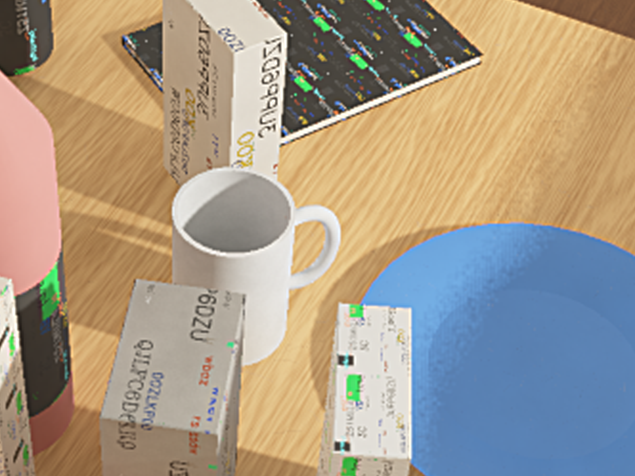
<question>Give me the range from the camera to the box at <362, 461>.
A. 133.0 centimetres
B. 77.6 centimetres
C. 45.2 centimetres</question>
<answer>B.</answer>
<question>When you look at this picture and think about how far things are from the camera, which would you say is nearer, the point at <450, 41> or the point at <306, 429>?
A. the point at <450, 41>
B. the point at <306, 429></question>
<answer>B.</answer>
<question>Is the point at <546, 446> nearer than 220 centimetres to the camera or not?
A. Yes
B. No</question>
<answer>A.</answer>
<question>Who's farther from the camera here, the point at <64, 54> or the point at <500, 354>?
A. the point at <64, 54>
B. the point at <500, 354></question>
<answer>A.</answer>
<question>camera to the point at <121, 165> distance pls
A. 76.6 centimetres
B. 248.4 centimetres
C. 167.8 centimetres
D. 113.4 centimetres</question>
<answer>D.</answer>
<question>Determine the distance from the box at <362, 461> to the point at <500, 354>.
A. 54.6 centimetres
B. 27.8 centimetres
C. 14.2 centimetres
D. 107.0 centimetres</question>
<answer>B.</answer>
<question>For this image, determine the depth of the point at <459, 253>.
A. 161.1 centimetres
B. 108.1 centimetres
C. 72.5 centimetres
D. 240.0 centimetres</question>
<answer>B.</answer>
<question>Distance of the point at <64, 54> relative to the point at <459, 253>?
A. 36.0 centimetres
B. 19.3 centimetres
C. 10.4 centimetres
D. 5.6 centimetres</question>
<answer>A.</answer>
